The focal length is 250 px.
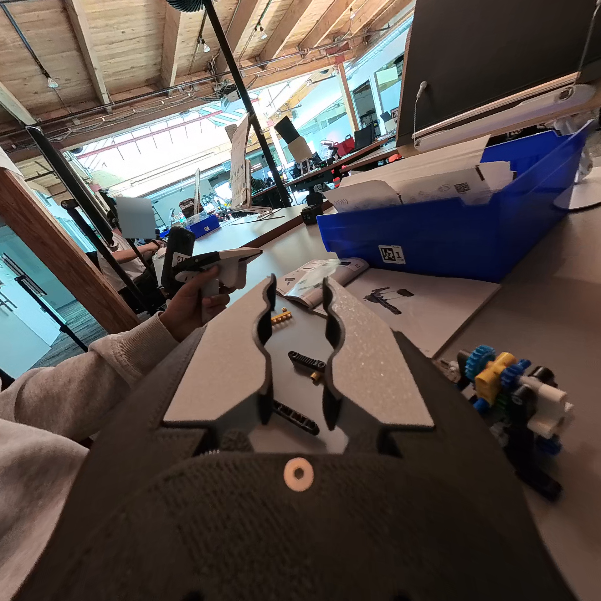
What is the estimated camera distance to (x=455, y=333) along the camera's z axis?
236 millimetres

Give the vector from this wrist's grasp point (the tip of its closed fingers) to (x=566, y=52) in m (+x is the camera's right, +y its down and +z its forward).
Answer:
(0.286, -0.252, 0.118)

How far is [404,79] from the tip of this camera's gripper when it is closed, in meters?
0.524

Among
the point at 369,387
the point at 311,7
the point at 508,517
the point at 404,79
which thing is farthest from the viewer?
the point at 311,7

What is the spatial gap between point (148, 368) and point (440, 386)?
17.36 inches

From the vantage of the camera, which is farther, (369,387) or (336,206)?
(336,206)

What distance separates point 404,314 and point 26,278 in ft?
7.484

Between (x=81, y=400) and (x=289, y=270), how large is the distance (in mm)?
418

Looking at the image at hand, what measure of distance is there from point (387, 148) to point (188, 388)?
2.690 m

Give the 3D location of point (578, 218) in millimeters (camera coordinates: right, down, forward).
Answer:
(348, -103, 315)

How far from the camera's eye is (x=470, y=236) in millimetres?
261

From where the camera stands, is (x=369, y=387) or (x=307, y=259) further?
(x=307, y=259)

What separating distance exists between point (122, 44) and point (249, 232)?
194.33 inches

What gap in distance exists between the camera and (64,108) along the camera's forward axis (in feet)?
14.412

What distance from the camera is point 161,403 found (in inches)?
2.64

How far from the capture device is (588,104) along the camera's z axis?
26.9 centimetres

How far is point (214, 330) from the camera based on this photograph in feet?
0.306

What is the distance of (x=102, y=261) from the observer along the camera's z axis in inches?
74.80

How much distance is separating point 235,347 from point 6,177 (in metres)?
2.124

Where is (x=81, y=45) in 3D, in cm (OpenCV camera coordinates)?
(-291.3, -339.2, 335.5)

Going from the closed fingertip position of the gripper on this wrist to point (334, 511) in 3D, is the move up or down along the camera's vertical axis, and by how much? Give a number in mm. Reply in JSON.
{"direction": "down", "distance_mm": 52}

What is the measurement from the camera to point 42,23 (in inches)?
116.32

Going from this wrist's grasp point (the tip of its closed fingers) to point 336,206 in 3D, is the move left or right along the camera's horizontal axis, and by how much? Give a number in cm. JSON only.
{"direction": "right", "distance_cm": 5.9}

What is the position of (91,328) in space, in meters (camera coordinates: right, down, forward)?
(-3.120, 0.414, 3.771)

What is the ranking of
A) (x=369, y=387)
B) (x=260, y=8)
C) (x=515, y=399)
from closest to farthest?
(x=369, y=387) → (x=515, y=399) → (x=260, y=8)

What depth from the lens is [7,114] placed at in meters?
3.841
